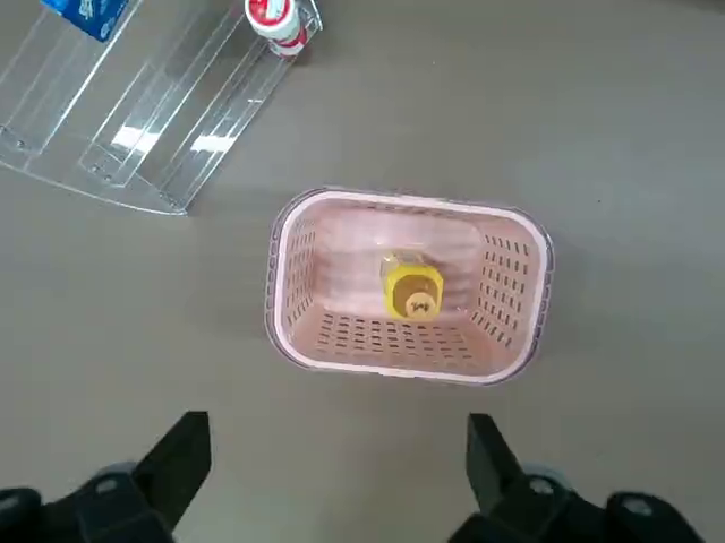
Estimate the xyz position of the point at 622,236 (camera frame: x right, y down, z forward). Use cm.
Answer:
(37.5, -5.9, 63.4)

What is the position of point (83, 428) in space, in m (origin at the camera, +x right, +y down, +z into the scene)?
(-0.439, 0.236, 0.681)

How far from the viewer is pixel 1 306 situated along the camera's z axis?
64.4 centimetres

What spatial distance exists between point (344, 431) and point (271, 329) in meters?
0.29

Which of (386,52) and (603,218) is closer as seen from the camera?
(386,52)

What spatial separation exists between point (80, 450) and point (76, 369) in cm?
13.6

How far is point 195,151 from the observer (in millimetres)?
605

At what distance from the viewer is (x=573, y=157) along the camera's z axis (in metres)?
0.61

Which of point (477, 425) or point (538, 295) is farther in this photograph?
point (538, 295)

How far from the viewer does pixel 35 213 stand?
620 millimetres

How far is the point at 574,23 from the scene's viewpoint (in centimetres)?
58.1

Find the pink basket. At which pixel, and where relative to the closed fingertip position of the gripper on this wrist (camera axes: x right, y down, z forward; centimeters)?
[351, 277], offset (-1.0, -5.1, 48.2)

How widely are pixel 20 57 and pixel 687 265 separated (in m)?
0.96

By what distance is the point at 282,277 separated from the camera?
0.46 metres

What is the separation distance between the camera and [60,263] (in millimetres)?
634

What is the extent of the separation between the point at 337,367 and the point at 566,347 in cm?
38.2

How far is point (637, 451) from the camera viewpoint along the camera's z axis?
0.69 meters
